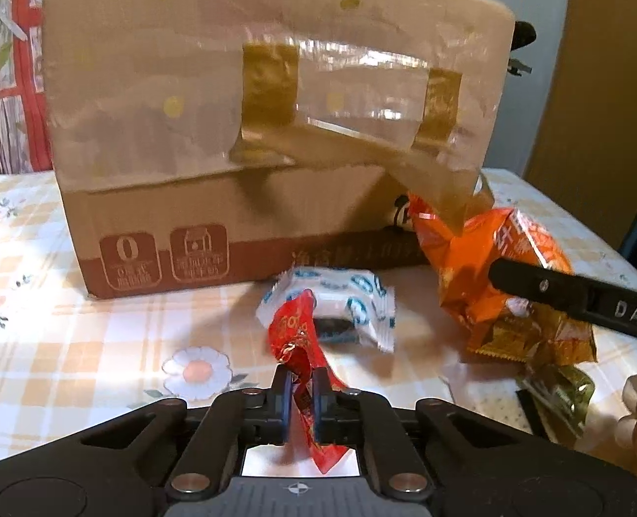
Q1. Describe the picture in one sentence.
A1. A black gripper is at a red wrapper on a checked floral tablecloth, with a white and blue packet, an orange packet and a taped cardboard box behind it.

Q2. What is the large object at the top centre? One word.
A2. Box

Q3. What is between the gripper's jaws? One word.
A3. Wrapper

Q4. Depth to the checked floral cloth seen at 11,328, please. Report lengths in mm. Number only.
A4. 185

Q5. how far is the checked floral cloth seen at 11,328 from the taped cardboard box seen at 258,160 in real life
Report lengths in mm. Number only.
A5. 204

Q6. Say the depth of the taped cardboard box seen at 258,160. Report lengths in mm. Number only.
A6. 198

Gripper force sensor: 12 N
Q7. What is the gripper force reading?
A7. 12 N

Q8. what depth is the green-gold packet seen at 564,392 at
Report lengths in mm. Number only.
A8. 188

